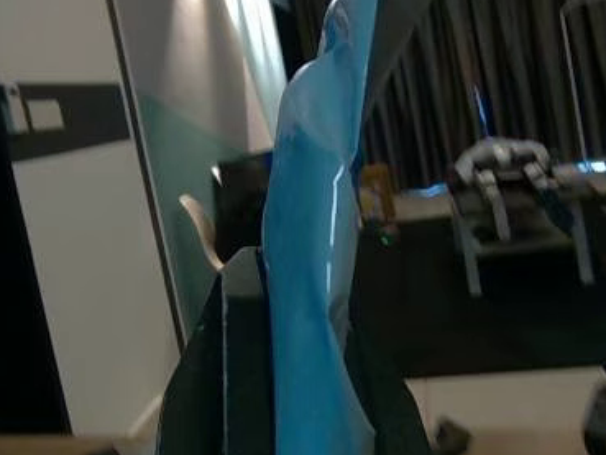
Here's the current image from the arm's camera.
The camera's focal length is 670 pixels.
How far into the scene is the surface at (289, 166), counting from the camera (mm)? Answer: 88
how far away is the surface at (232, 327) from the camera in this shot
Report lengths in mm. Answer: 80
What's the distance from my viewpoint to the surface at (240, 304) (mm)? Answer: 82
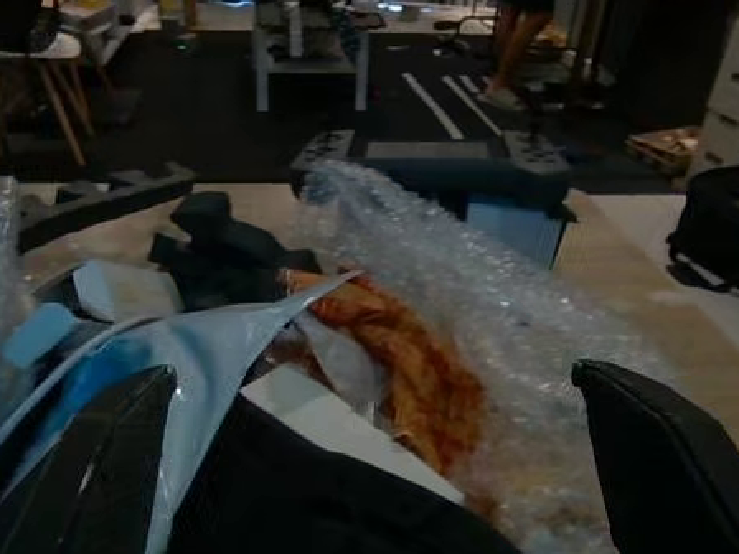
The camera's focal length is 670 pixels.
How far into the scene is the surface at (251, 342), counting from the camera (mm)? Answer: 224
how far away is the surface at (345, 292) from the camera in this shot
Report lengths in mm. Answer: 318
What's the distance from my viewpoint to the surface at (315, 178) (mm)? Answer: 442
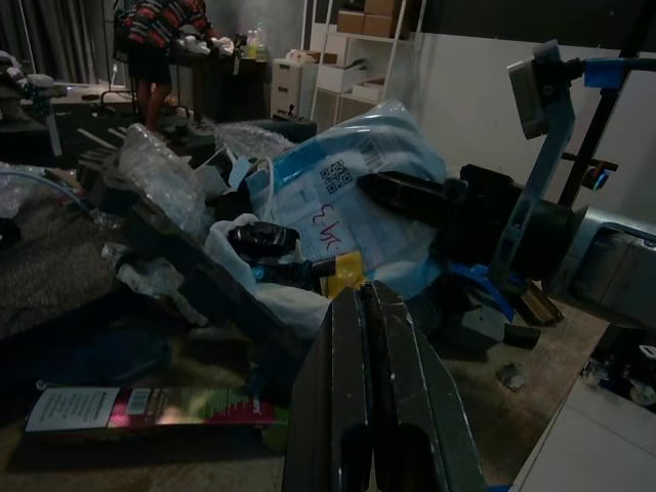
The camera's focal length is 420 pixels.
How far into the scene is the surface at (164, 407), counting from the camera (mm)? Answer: 227
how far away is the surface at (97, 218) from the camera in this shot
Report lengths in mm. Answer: 325
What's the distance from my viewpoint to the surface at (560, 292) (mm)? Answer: 247
